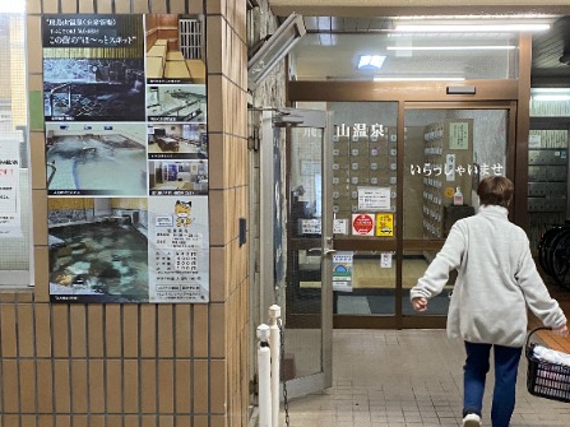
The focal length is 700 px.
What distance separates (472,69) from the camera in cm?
726

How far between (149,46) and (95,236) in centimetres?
91

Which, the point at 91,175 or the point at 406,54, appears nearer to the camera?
the point at 91,175

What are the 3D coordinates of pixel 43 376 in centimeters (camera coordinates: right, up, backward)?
(-114, -77, -337)

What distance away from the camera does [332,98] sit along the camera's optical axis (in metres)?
7.35

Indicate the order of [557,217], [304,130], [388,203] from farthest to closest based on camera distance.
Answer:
1. [557,217]
2. [388,203]
3. [304,130]

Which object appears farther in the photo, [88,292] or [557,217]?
[557,217]

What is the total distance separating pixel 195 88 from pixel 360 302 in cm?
477

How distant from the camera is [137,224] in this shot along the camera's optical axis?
10.8 ft

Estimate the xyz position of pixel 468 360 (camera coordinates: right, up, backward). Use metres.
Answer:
(1.18, -0.94, -4.42)

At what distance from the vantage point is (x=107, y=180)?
3293mm

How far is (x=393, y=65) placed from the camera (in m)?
7.42

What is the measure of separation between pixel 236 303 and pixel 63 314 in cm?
87

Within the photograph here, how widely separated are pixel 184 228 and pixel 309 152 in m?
2.30

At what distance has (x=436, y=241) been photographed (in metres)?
7.26

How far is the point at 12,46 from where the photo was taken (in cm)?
344

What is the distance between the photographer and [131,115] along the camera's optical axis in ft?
10.7

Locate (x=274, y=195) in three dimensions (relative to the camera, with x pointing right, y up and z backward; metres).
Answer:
(-0.07, 0.13, -4.97)

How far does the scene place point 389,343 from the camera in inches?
273

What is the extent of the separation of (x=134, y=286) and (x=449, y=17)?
437 cm

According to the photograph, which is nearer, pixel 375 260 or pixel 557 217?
pixel 375 260

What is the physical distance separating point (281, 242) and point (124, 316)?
6.62 ft

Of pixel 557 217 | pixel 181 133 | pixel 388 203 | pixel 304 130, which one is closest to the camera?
pixel 181 133
